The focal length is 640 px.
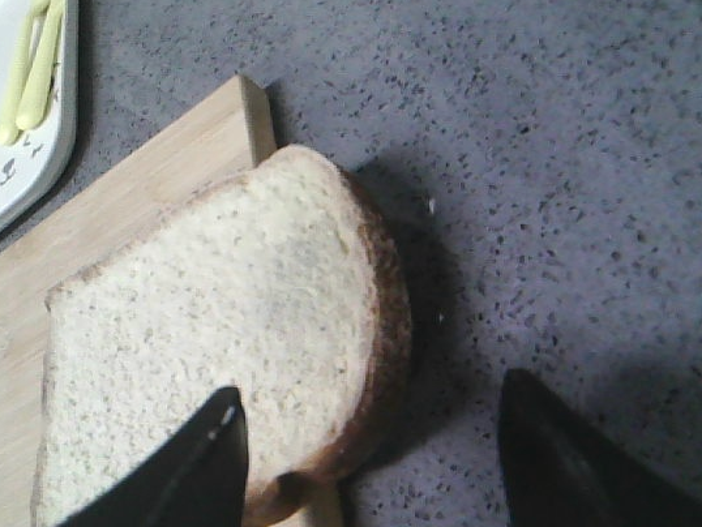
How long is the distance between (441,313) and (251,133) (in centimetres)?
10.6

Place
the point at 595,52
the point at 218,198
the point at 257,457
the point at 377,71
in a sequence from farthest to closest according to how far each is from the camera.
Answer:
the point at 377,71
the point at 218,198
the point at 595,52
the point at 257,457

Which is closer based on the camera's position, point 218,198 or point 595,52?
point 595,52

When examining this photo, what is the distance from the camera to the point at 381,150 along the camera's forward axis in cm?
22.2

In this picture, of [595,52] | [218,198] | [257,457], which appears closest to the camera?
[257,457]

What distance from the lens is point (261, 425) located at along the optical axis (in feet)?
0.545

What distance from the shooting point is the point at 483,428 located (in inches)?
6.53

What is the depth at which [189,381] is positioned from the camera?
0.187 m

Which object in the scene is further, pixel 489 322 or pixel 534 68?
pixel 534 68

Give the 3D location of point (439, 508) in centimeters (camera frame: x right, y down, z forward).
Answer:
(2.3, 6.2, 16.6)

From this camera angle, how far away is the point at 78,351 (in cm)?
22.4

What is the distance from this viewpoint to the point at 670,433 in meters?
0.141

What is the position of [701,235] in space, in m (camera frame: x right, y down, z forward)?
(0.083, -0.007, 0.151)

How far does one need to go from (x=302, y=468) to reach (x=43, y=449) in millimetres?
109

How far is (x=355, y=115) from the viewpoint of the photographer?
0.773 feet

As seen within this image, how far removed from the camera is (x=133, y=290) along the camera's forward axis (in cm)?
21.8

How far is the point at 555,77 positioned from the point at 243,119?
11.6 cm

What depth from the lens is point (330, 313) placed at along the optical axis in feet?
0.542

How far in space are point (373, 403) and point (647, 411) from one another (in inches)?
2.44

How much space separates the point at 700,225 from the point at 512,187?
0.168 ft

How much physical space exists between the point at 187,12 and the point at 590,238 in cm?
25.9

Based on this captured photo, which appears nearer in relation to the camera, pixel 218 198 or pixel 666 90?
pixel 666 90

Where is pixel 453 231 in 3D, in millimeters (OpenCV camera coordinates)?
(31, -10, 192)
